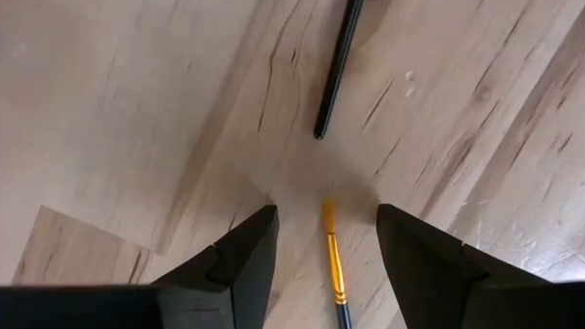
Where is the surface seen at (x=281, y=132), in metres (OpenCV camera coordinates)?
(-0.003, -0.010, 0.101)

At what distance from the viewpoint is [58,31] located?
9.0 centimetres

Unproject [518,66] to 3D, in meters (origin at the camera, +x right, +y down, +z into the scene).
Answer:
(0.073, -0.032, 0.097)

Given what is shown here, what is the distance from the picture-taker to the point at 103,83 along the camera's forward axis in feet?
0.311

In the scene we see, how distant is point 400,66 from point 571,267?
10.6 cm

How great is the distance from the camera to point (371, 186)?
0.348 ft

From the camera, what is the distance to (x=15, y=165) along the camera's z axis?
101mm

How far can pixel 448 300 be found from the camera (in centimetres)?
6.3

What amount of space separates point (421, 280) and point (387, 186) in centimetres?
3.8

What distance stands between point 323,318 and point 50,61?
12.5cm

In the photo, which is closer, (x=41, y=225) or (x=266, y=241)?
(x=266, y=241)

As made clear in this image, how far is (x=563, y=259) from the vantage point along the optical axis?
0.117 meters

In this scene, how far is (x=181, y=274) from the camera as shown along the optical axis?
61mm

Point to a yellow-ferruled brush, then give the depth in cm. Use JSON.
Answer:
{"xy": [332, 266], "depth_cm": 11.1}

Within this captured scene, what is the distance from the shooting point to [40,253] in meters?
0.108

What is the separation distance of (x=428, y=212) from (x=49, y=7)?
0.133m
